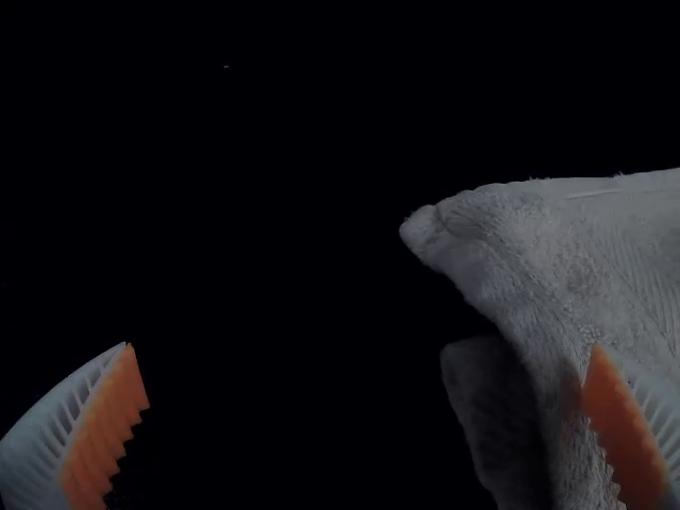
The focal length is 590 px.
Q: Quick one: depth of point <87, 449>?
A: about 84 millimeters
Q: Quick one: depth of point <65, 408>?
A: about 87 millimeters
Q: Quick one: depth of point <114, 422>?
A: about 96 millimeters
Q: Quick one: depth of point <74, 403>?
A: about 89 millimeters
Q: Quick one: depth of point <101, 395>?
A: about 92 millimeters
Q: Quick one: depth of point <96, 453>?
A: about 87 millimeters
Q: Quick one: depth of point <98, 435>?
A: about 89 millimeters
